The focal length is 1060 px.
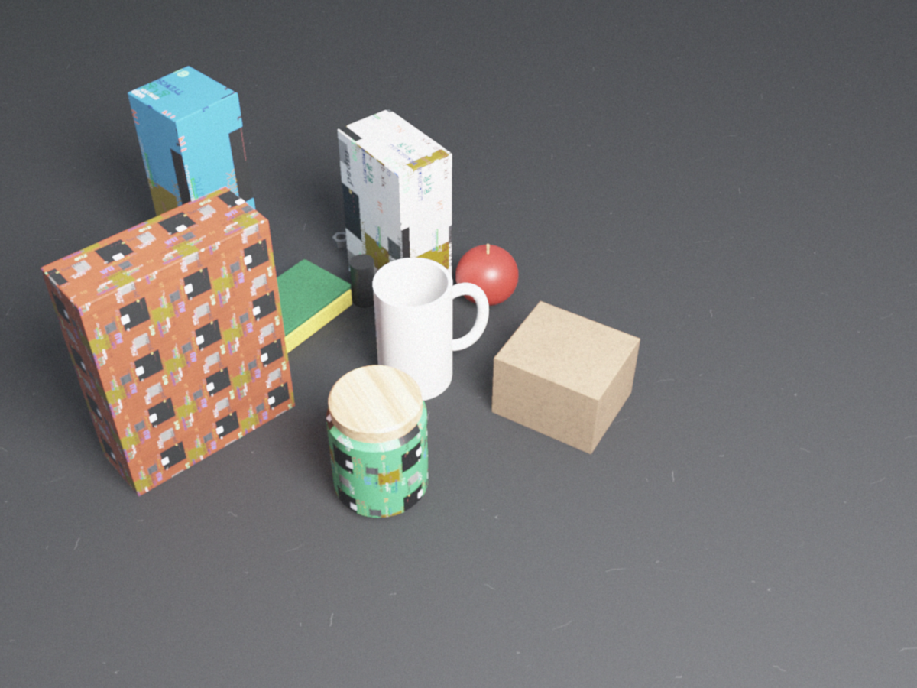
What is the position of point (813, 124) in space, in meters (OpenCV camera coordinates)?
(0.443, -0.274, 1.321)

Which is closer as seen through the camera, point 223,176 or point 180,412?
point 180,412

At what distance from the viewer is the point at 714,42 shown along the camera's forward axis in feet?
4.839

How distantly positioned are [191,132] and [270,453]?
0.302 metres

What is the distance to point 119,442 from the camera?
84.7 cm

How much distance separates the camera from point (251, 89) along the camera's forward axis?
137.3 centimetres

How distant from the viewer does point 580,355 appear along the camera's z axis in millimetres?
916

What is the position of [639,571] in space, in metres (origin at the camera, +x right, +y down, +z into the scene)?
(0.143, 0.180, 0.838)

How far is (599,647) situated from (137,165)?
79.5cm

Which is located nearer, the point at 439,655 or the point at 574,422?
the point at 439,655

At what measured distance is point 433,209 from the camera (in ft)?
3.239

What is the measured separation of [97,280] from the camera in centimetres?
76.6

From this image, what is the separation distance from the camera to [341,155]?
1005 mm

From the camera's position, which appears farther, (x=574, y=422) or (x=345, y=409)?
(x=574, y=422)

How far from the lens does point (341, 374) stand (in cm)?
99.6

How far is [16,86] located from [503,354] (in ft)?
2.752

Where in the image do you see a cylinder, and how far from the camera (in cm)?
[362,280], 103.9 cm

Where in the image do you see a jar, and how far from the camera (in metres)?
[377, 441], 0.808 metres

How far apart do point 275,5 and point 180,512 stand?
924 mm
